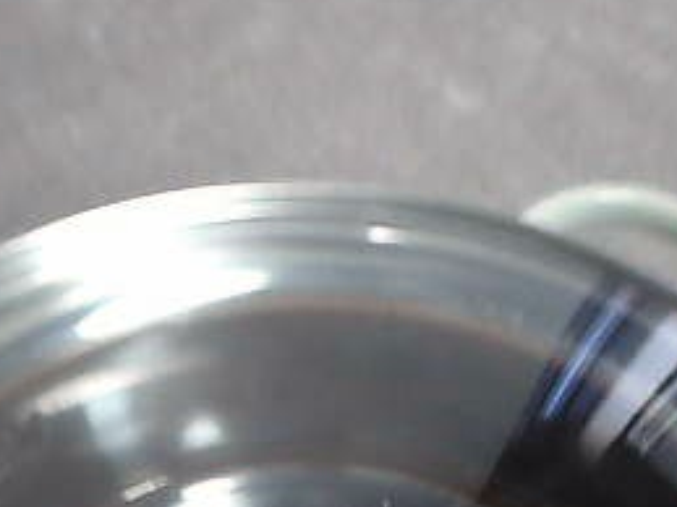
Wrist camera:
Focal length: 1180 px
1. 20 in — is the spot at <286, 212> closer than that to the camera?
Yes
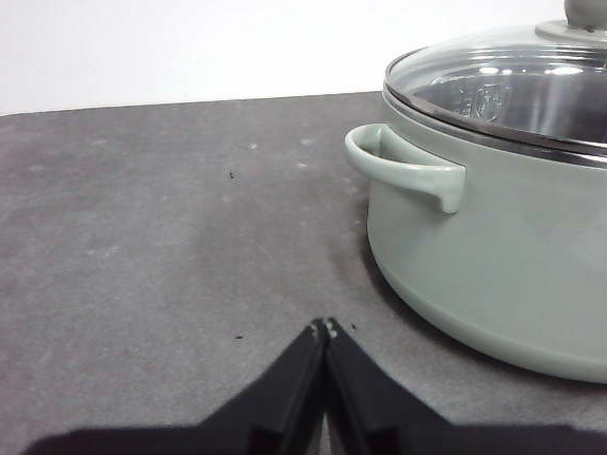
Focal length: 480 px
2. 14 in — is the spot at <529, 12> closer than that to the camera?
No
